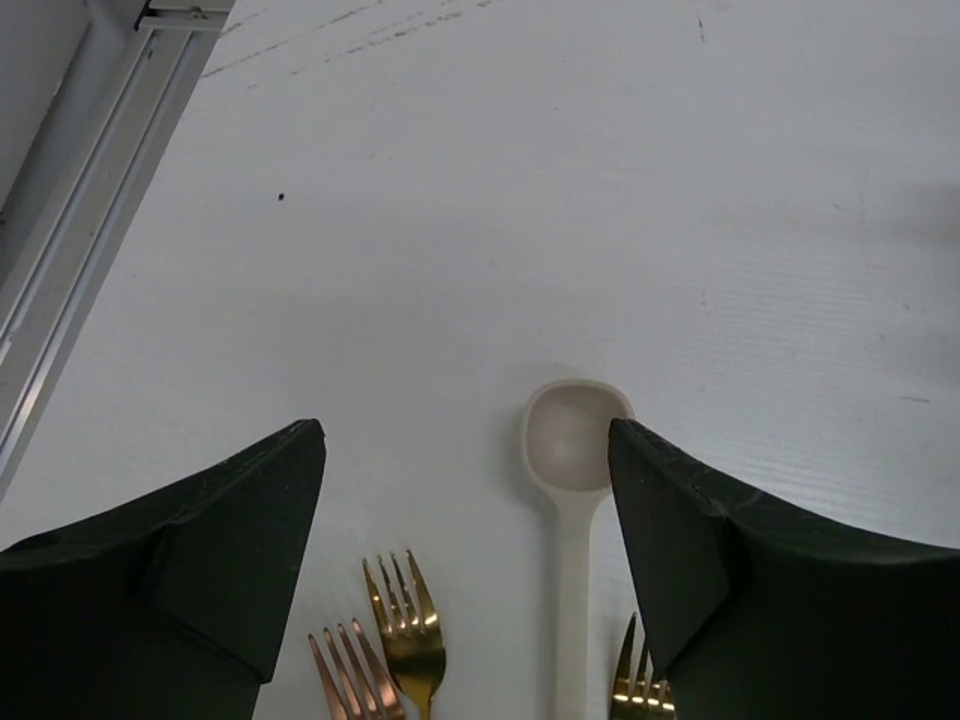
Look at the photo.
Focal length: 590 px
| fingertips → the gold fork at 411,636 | 12 centimeters |
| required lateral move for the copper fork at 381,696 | Left |
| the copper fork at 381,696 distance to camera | 22 centimeters |
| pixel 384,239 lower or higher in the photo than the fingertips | Higher |
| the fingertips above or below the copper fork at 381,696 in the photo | Above |
